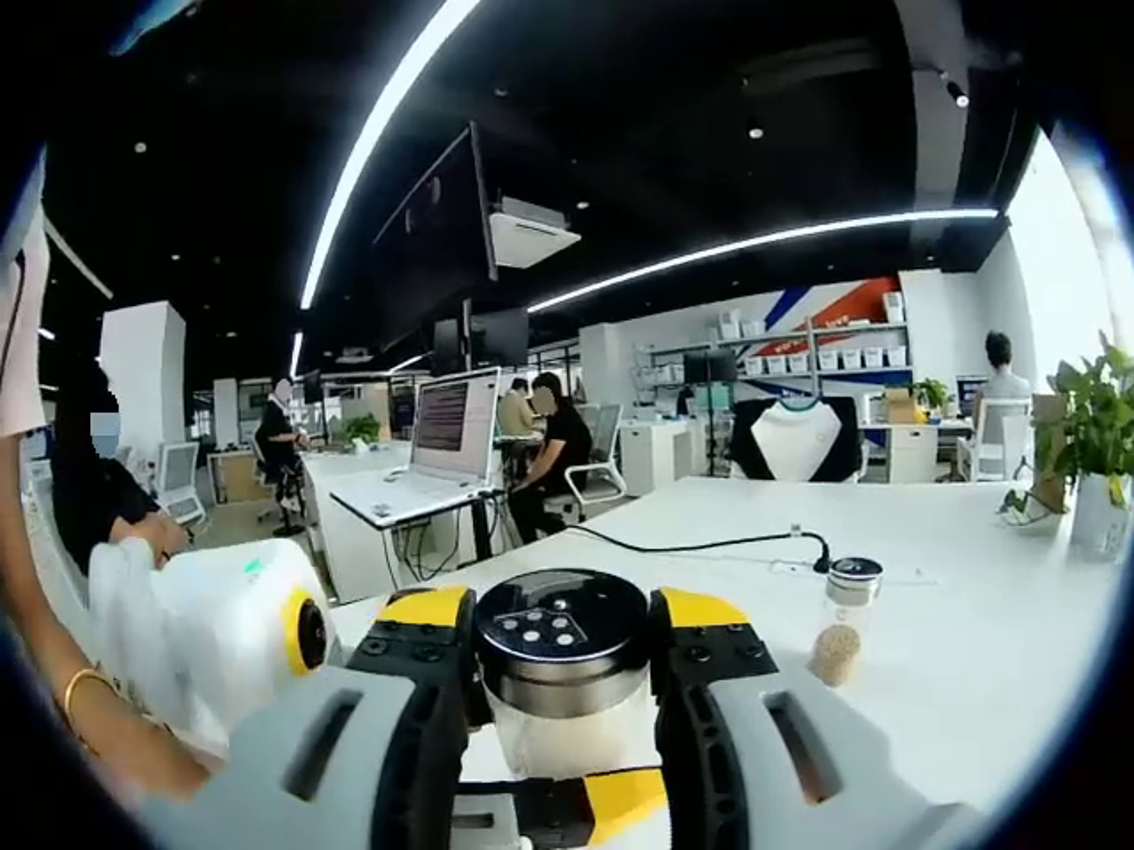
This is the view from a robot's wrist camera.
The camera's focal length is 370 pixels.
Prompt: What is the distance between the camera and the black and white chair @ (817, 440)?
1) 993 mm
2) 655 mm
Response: 1

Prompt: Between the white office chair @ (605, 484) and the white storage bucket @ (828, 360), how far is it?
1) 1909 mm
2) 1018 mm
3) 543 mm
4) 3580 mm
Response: 4

